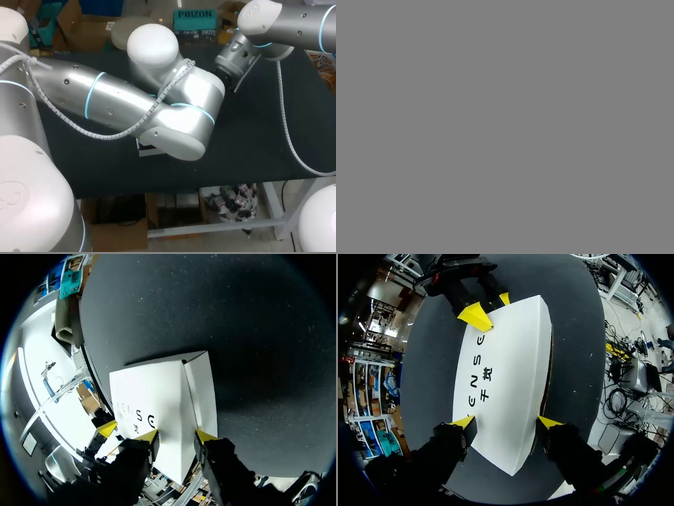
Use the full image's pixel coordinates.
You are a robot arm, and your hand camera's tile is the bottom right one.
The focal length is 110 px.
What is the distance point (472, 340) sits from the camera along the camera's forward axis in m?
0.140

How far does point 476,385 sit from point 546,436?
9.0cm

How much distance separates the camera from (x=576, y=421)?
147 millimetres

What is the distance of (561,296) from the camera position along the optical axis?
16.0 cm

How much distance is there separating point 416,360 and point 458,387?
291 millimetres

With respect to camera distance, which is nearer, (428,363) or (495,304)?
(495,304)

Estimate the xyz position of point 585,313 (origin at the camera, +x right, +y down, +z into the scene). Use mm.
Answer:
(151, -122, 147)

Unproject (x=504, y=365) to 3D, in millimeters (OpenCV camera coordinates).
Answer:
(-2, -12, 110)

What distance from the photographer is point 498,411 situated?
3.96 inches

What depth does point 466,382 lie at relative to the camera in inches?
5.37

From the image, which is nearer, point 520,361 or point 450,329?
point 520,361

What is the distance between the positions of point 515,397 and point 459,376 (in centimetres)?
9.6

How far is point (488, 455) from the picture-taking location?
0.348ft

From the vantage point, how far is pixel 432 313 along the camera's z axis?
276 millimetres

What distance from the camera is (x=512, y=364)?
0.106 meters

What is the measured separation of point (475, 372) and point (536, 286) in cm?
22.5
